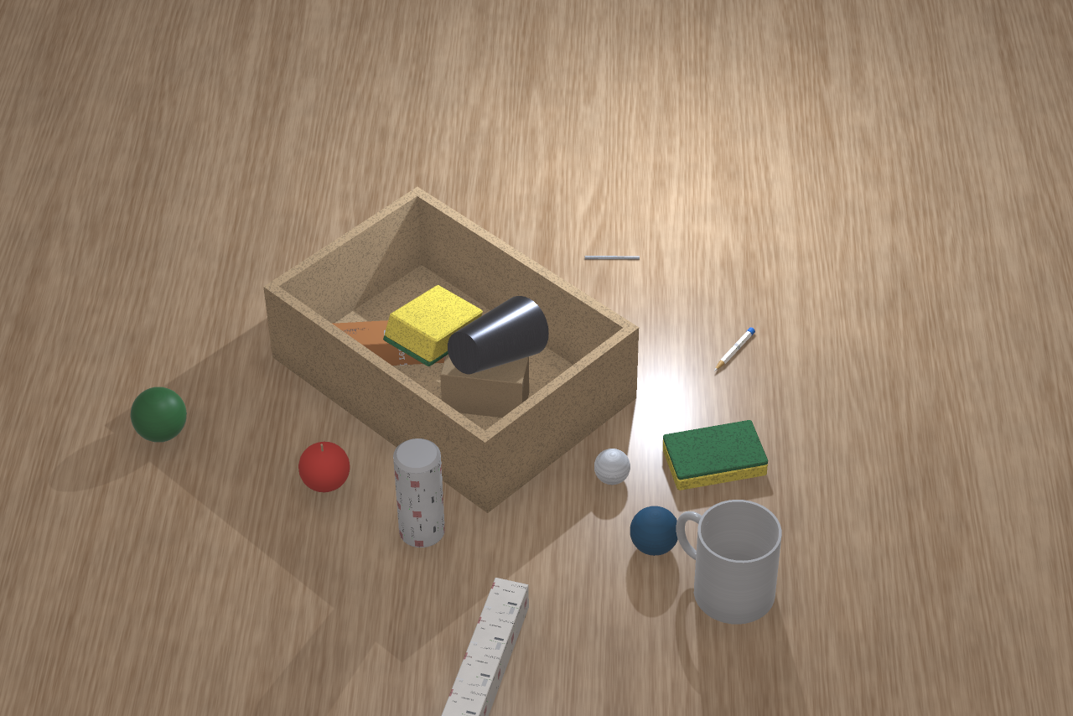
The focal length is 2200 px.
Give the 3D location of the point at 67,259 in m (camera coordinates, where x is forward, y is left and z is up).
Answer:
(2.889, 0.617, 0.130)

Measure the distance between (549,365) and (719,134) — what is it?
519 millimetres

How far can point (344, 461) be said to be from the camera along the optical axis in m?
2.566

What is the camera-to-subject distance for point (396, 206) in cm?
277.6

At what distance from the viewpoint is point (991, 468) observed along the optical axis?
261.0cm

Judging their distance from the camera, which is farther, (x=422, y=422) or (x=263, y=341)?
(x=263, y=341)

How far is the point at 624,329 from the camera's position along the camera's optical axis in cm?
261.2

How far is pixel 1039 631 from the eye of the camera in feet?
7.982

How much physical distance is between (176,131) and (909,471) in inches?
45.40

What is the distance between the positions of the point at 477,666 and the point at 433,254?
67.3cm

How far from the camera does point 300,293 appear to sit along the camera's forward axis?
2711 millimetres

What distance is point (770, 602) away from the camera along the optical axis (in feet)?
8.037

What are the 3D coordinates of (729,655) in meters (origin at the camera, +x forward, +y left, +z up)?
(2.413, -0.212, -0.327)

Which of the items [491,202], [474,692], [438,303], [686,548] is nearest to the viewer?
[474,692]

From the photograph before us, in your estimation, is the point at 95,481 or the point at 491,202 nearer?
the point at 95,481

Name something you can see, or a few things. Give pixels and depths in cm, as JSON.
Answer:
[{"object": "pencil", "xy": [735, 348], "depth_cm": 274.7}]

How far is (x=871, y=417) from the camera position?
267.1 cm

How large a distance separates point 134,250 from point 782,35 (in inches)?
39.70
